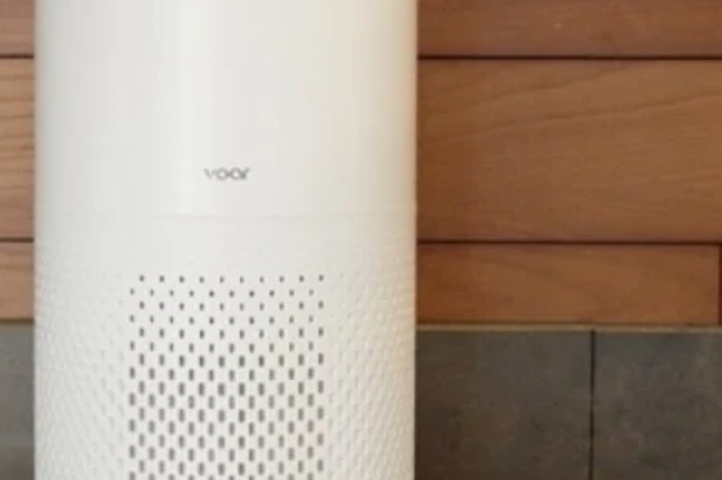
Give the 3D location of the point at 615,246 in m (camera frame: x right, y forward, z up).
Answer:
(0.27, 2.56, -0.01)

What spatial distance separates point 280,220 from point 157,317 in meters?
0.14

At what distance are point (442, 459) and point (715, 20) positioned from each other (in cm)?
55

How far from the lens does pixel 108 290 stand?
2.12 m

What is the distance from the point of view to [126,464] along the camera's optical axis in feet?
6.96

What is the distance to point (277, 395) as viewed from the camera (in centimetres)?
211

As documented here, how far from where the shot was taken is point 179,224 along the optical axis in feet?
6.86

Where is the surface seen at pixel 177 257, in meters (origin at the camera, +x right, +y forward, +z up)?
(-0.16, 2.09, -0.02)

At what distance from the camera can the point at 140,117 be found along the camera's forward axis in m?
2.09

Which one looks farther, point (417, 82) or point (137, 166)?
point (417, 82)

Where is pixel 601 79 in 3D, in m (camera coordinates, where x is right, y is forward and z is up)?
(0.25, 2.54, 0.17)

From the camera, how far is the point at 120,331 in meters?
2.12

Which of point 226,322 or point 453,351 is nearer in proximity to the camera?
point 226,322

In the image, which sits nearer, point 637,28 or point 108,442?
point 108,442

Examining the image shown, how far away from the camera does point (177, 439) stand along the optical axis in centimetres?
211

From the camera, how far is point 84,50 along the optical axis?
6.90 feet

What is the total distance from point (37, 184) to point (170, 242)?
179 millimetres

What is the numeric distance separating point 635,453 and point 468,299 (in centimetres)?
24

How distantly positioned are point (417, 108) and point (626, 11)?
0.81 ft

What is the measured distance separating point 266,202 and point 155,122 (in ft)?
0.39

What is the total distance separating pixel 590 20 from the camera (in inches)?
99.9
